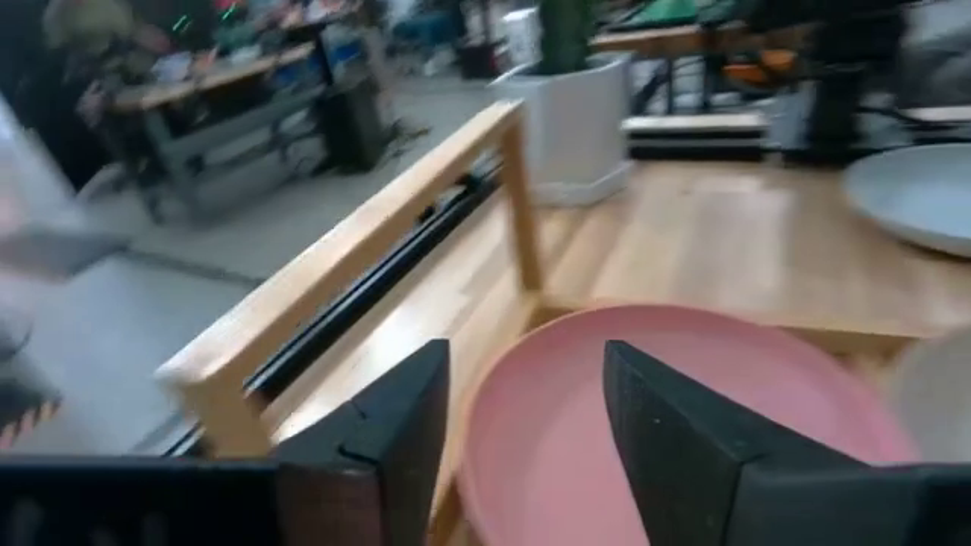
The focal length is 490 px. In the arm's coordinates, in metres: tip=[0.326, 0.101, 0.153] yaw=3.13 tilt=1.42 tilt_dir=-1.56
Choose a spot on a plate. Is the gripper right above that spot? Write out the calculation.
Plate: pixel (543, 492)
Where the gripper would land: below the picture
Gap right in the picture ≈ -0.008 m
Gap up in the picture ≈ 0.072 m
Picture right, in the arm's axes = (cos(yaw), sin(yaw)) = (cos(3.13), sin(3.13)) = (-1.000, 0.012)
Picture up, in the arm's axes = (-sin(yaw), cos(yaw)) = (-0.012, -1.000)
Move = gap right · picture right + gap up · picture up = -0.008 · (-1.000, 0.012) + 0.072 · (-0.012, -1.000) = (0.007, -0.072) m
Target = tip + move = (0.326, 0.101) + (0.007, -0.072) = (0.333, 0.029) m
Distance to move = √(0.007² + (-0.072)²) = 0.072 m
Lined up (within 0.02 m)? 0.072 ≥ 0.02, so no
